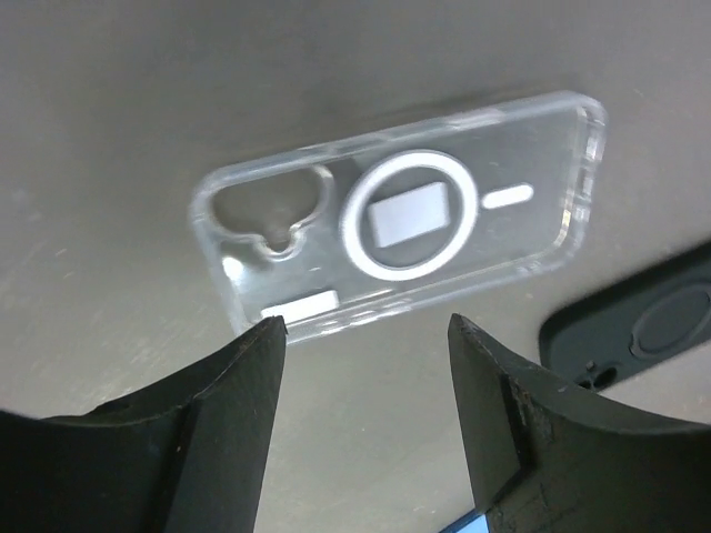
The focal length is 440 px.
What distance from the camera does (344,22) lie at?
0.427ft

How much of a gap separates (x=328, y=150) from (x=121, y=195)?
6.9 cm

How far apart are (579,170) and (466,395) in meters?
0.120

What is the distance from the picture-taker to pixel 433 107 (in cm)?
15.2

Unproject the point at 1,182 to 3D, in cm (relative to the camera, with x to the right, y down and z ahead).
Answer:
(-10.7, -2.5, 12.8)

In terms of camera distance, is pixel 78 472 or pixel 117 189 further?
pixel 117 189

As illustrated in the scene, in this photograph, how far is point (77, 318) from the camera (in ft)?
0.519

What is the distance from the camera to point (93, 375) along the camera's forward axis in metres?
0.174

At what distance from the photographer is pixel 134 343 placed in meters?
0.171

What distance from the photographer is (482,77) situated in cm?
15.1

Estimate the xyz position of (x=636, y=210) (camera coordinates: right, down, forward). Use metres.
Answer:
(0.132, -0.027, 0.207)

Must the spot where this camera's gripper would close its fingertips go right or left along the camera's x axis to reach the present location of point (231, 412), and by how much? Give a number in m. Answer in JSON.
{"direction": "left", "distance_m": 0.029}

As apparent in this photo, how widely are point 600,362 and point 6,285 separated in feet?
0.941

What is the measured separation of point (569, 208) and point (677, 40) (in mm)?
73

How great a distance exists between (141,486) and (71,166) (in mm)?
110

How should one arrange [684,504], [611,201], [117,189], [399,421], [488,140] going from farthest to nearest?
[399,421], [611,201], [488,140], [117,189], [684,504]

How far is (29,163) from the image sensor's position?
0.418ft

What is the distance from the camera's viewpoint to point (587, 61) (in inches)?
6.25

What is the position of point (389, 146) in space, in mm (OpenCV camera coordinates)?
(10, -43, 155)

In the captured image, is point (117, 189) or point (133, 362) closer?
point (117, 189)

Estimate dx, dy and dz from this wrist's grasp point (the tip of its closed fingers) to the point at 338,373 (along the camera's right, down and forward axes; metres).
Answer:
(-0.012, 0.033, 0.062)

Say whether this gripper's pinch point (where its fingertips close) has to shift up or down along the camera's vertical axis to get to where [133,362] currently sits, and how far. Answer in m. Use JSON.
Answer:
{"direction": "down", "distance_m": 0.020}

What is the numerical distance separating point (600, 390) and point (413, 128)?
0.692 ft

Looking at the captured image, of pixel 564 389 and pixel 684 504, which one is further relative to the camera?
pixel 564 389

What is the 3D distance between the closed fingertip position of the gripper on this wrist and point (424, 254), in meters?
0.052

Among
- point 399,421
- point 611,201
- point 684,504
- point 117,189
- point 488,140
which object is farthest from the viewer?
point 399,421

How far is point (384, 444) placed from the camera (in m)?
0.255
